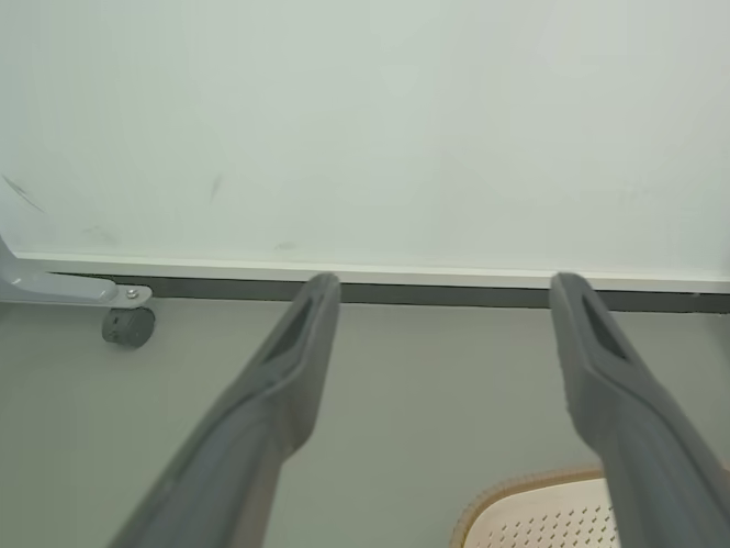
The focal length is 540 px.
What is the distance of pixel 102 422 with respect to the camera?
0.667 metres

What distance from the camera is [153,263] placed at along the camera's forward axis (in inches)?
31.18

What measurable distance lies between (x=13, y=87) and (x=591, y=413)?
0.778 metres

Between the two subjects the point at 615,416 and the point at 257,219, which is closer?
the point at 615,416

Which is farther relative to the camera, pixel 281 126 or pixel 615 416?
pixel 281 126

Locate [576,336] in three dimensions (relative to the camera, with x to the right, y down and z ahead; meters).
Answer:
(0.039, 0.011, 0.093)

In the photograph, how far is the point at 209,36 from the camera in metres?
0.621

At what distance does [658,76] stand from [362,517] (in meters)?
0.611

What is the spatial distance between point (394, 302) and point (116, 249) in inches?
15.79

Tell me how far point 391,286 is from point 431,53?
1.112 feet

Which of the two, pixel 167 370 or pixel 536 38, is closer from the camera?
pixel 536 38

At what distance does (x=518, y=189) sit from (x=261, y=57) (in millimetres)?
356

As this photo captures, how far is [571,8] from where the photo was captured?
1.843ft

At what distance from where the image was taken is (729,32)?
21.80 inches

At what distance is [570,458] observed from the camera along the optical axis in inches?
23.81

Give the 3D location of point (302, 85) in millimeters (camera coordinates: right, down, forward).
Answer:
(-70, -224, 641)

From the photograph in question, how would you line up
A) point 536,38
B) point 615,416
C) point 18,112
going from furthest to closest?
point 18,112
point 536,38
point 615,416

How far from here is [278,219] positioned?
0.747 meters

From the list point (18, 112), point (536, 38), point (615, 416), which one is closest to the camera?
point (615, 416)

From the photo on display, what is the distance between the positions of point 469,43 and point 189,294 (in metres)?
0.530

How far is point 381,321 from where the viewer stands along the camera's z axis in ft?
2.625

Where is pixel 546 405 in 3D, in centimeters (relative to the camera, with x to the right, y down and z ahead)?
(23.8, 17.3, 66.8)

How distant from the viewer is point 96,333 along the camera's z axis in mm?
782
